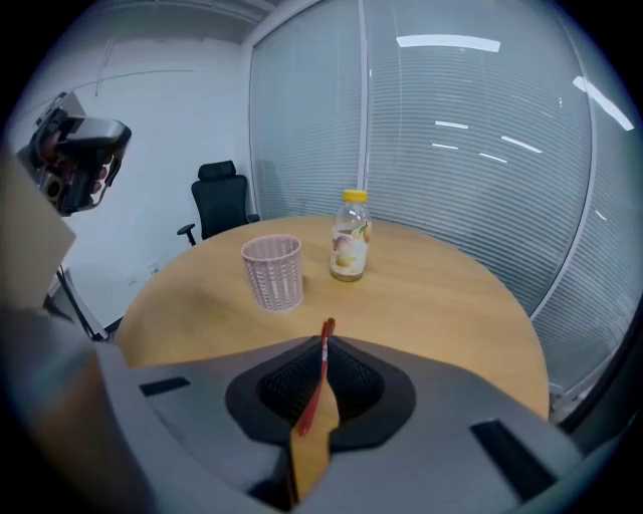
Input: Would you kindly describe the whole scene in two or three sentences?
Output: A rounded, light wood-coloured table holds a pale pink woven-look cup and a clear bottle with a printed label. Behind it are an office chair, a white wall and large glass panels with blinds. In the foreground is grey and black equipment with a long red and tan piece, and another mechanical device is visible at the left.
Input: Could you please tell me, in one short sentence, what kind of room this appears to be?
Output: It appears to be an office or meeting room with blinds behind glass panels.
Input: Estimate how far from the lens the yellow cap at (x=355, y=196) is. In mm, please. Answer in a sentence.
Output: In camera coordinates, the yellow cap at (x=355, y=196) has a depth of 232mm.
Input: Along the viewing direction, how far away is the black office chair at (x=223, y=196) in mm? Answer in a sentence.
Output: Judging by eye, the black office chair at (x=223, y=196) is 1167mm from the camera.
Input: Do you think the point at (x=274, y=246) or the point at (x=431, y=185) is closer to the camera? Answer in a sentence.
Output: Between the point at (x=431, y=185) and the point at (x=274, y=246), the nearer to the camera turns out to be the point at (x=274, y=246).
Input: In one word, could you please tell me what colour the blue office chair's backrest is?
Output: Black
